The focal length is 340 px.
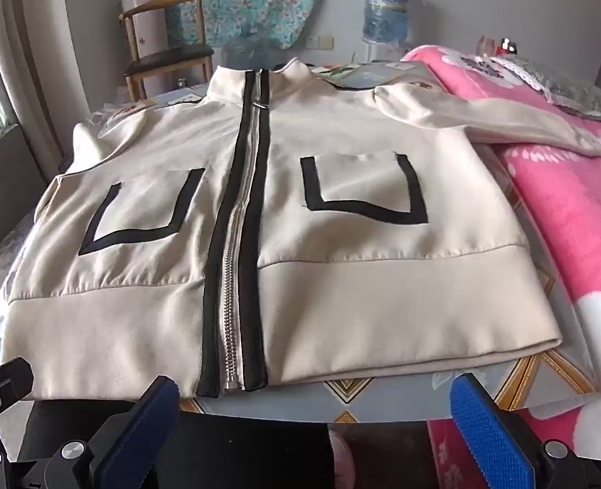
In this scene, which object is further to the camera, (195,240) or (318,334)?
(195,240)

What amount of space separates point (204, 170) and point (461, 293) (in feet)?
0.955

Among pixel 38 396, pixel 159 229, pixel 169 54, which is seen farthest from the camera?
pixel 169 54

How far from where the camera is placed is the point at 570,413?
20.5 cm

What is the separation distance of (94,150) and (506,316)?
0.529m

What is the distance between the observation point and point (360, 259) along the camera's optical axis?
0.826 feet

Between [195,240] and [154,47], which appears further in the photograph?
[154,47]

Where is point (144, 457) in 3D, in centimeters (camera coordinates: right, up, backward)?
(-4.5, -5.8, -7.2)

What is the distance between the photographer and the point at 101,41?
1.315 m

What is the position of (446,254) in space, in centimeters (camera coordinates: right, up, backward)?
(11.8, -0.6, -25.2)

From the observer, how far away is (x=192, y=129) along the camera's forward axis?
1.467 feet

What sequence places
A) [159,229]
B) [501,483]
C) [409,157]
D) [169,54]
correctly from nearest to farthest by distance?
1. [501,483]
2. [159,229]
3. [409,157]
4. [169,54]

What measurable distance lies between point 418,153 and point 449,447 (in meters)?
0.485

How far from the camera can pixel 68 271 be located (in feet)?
0.824

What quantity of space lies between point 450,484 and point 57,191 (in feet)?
2.520

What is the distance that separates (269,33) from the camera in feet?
5.468

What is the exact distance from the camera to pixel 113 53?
1433 millimetres

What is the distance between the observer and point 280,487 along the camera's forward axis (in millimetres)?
188

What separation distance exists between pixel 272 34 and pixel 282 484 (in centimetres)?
204.0

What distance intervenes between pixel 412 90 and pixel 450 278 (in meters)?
0.359

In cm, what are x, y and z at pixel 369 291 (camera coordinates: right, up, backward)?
(4.9, -3.3, -23.1)

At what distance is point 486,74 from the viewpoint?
638mm

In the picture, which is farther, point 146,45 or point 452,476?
point 146,45
